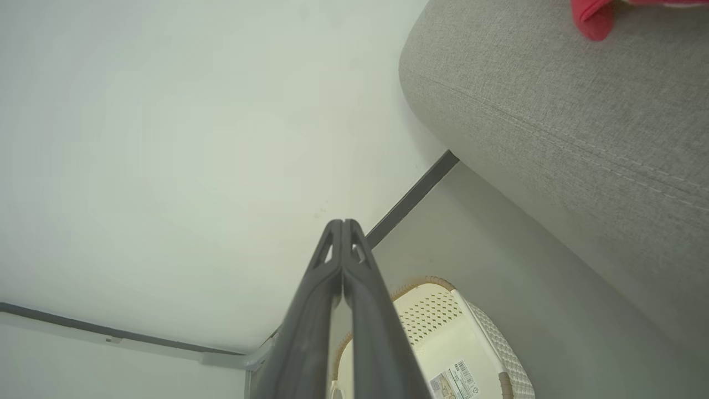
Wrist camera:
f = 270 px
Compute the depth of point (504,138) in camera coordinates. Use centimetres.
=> 22.8
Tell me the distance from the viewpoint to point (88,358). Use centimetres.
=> 70.6
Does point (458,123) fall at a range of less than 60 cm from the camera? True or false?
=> true
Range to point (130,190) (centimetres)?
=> 54.5
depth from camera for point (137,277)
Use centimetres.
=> 69.1
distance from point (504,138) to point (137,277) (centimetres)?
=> 85.7
